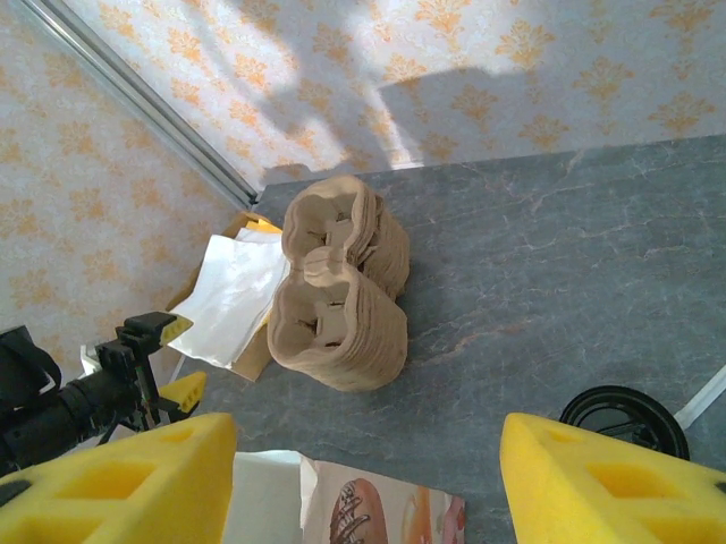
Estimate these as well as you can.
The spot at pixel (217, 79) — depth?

That's 648 mm.

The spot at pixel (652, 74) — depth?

That's 451 mm.

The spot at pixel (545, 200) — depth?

That's 545 mm.

